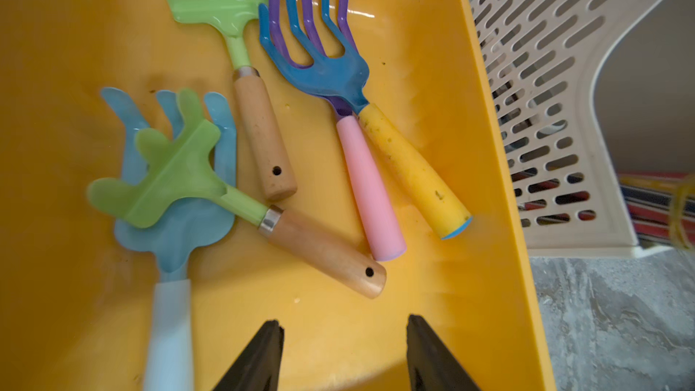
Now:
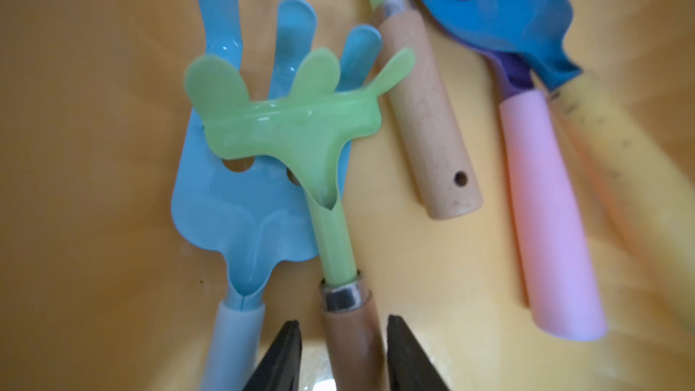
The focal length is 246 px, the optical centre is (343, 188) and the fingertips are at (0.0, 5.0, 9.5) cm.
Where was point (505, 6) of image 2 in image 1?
[333, 71]
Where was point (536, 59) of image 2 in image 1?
[347, 99]
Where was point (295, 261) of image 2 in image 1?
[207, 244]
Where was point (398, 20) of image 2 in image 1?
[243, 80]
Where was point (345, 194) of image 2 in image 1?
[237, 181]
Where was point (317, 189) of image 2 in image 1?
[211, 191]
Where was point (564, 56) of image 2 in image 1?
[362, 97]
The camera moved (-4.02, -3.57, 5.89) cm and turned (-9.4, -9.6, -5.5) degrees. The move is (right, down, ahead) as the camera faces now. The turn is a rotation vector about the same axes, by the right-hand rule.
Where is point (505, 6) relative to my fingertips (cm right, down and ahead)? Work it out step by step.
In image 1: (333, 71)
Lens distortion: small
With the camera's turn undone = (333, 71) rotated by (9.4, 9.6, 5.5) degrees = (390, 17)
Disparity in x = 390 - 505 = -115 px
Pixels from centre = 390 - 343 = 47 px
Depth = (focal length * move right - pixels from centre * move ahead) / disparity = (246 * (-4.02) - 47 * 5.89) / (-115) = (-988.92 - 276.83) / (-115) = -1265.75 / (-115) = 11.0 cm
Right of the camera: about 7.3 cm
Down from the camera: about -7.6 cm
From the fingertips = (right, down, depth) - fingertips = (7.3, -7.6, 11.0) - (0.0, 5.0, 9.5) = (7.3, -12.6, 1.5) cm
Between the fingers? no
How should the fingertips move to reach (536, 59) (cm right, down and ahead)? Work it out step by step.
In image 1: (347, 99)
Lens distortion: small
With the camera's turn undone = (347, 99) rotated by (9.4, 9.6, 5.5) degrees = (402, 50)
Disparity in x = 402 - 536 = -134 px
Pixels from centre = 402 - 343 = 59 px
Depth = (focal length * move right - pixels from centre * move ahead) / disparity = (246 * (-4.02) - 59 * 5.89) / (-134) = (-988.92 - 347.51) / (-134) = -1336.43 / (-134) = 10.0 cm
Right of the camera: about 7.9 cm
Down from the camera: about -4.9 cm
From the fingertips = (right, down, depth) - fingertips = (7.9, -4.9, 10.0) - (0.0, 5.0, 9.5) = (7.9, -9.9, 0.5) cm
Between the fingers? no
